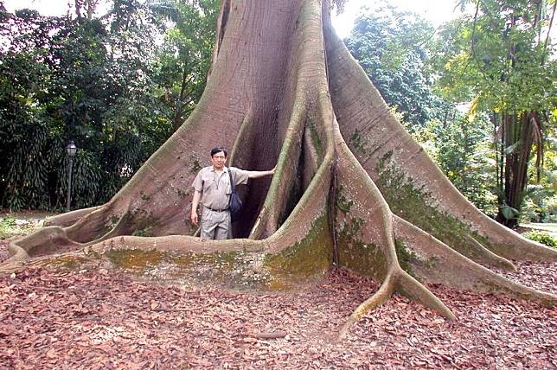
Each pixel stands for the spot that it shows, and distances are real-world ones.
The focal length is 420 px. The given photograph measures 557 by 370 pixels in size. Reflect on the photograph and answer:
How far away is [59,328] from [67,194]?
14176mm

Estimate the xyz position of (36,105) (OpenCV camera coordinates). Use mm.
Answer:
(-9210, -3048, 16156)

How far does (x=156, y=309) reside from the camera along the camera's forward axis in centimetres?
346

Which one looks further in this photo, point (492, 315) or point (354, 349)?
point (492, 315)

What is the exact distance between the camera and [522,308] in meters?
4.04

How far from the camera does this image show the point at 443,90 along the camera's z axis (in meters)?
10.7

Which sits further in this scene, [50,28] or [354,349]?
[50,28]

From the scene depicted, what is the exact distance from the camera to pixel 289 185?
509cm

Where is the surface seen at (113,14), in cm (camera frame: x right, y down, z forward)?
(-676, -701, 1739)

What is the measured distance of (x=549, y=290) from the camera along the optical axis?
4613 mm

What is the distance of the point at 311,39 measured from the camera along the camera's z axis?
604cm

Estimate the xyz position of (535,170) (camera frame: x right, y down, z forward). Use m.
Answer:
(10.35, -0.57, 17.06)

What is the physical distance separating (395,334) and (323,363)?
2.47ft

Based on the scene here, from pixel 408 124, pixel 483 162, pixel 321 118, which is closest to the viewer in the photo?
pixel 321 118

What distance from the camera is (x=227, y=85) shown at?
6102 millimetres

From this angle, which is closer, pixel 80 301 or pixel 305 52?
pixel 80 301

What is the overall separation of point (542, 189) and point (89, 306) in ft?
57.6

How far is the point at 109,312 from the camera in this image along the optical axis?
10.9 ft

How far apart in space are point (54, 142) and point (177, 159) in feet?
39.0

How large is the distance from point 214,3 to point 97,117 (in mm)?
6192

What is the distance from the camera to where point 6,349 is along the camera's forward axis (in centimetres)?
270

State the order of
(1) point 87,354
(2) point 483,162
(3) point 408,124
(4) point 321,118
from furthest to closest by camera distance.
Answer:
(3) point 408,124 → (2) point 483,162 → (4) point 321,118 → (1) point 87,354

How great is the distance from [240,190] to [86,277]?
231cm
